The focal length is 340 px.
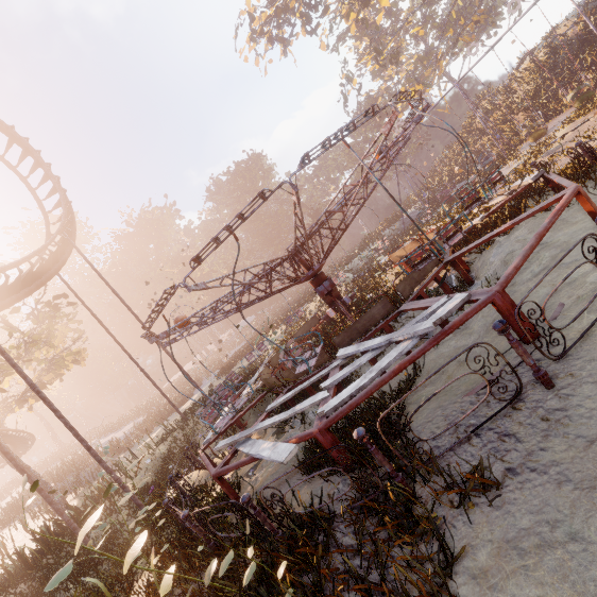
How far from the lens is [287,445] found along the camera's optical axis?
16.6ft

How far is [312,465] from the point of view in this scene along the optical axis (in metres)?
5.85

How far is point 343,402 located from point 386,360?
0.92 meters

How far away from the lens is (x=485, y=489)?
3.34 meters

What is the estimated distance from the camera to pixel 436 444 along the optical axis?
4.37 meters

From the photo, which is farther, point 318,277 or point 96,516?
point 318,277

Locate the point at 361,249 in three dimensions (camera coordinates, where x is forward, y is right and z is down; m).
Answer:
(34.90, 6.32, -4.91)

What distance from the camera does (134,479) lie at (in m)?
14.6

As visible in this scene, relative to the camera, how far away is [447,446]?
4199 millimetres

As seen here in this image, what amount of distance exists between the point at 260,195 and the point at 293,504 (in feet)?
16.4

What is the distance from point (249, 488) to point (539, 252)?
7.85 metres

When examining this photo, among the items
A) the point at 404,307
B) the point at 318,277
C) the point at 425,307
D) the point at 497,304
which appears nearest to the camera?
the point at 497,304

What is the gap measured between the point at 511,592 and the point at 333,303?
34.6 feet

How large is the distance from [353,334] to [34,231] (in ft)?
233

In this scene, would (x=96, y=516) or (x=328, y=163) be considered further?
(x=328, y=163)

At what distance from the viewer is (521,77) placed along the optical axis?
2957 centimetres

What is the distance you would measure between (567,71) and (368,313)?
2868cm

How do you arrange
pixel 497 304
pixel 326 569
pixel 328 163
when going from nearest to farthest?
1. pixel 326 569
2. pixel 497 304
3. pixel 328 163

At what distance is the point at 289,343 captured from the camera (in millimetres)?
6406

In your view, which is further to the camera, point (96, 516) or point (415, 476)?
point (415, 476)

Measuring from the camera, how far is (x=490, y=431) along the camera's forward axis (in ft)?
12.9

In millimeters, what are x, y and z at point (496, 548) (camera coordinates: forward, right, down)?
(2804, 1634, 2076)

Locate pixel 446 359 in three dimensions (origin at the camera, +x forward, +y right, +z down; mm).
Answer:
(6869, 2942, 1235)
